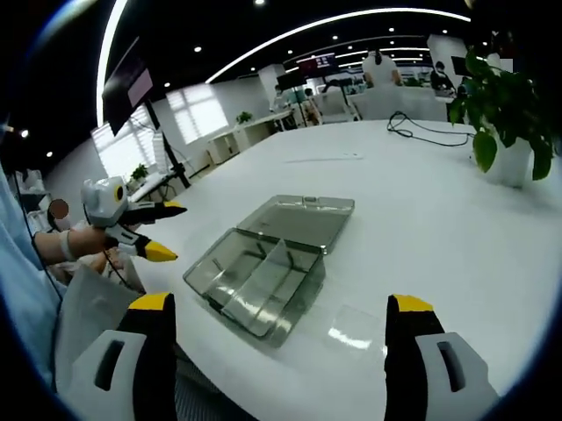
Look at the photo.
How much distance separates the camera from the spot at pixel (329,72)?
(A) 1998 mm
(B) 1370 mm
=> A
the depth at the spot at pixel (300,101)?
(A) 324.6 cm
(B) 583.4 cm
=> A
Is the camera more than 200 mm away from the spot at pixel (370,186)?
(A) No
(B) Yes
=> B
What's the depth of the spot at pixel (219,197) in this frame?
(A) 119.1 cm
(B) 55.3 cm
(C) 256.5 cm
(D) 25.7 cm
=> B
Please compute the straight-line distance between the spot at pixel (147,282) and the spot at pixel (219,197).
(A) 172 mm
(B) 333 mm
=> B
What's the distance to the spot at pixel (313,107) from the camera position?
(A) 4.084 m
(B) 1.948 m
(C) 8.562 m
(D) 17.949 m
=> B
